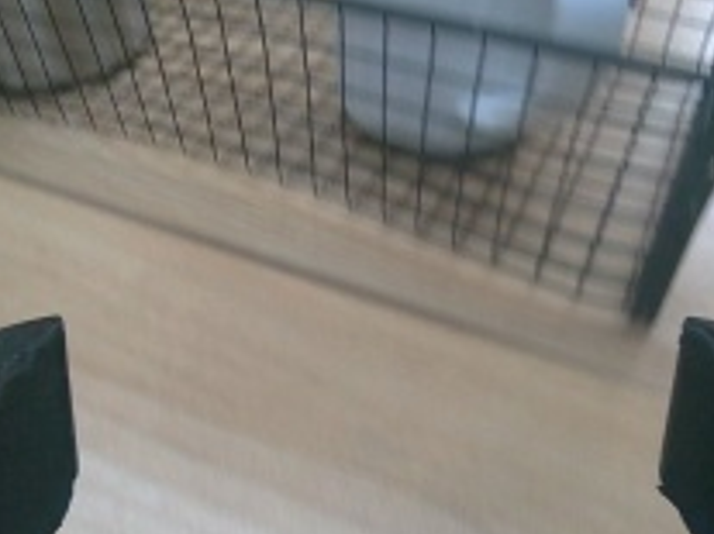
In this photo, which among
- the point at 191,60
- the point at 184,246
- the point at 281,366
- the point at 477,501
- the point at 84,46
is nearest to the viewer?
the point at 477,501

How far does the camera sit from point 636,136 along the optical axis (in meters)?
0.282

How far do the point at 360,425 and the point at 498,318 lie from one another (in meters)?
0.055

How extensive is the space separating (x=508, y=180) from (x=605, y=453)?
0.359ft

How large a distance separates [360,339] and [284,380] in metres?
0.026

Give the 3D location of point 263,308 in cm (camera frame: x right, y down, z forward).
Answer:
(-2.9, 1.3, 22.7)

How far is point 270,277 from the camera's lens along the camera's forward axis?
0.236 metres

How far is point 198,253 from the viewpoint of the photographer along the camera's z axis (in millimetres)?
244

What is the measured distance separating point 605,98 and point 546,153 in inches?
1.84

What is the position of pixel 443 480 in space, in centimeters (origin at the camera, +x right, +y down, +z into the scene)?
(2.1, 5.3, 18.6)

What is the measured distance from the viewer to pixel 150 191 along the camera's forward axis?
26.7 centimetres

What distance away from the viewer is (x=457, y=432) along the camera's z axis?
0.196 meters

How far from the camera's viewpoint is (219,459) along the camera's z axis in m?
0.189

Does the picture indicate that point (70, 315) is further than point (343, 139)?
No

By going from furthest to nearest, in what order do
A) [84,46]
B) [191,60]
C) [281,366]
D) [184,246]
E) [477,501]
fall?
1. [191,60]
2. [84,46]
3. [184,246]
4. [281,366]
5. [477,501]

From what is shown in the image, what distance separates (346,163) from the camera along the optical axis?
274 mm

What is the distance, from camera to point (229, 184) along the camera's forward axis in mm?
269

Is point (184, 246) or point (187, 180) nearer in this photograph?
point (184, 246)

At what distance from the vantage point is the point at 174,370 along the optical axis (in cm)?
21.0

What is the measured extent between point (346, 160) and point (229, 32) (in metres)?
0.112

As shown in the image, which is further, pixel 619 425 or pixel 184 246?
pixel 184 246

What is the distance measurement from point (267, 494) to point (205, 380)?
4.1cm

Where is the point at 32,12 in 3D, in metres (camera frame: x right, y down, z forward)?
(-0.125, -0.099, 0.286)
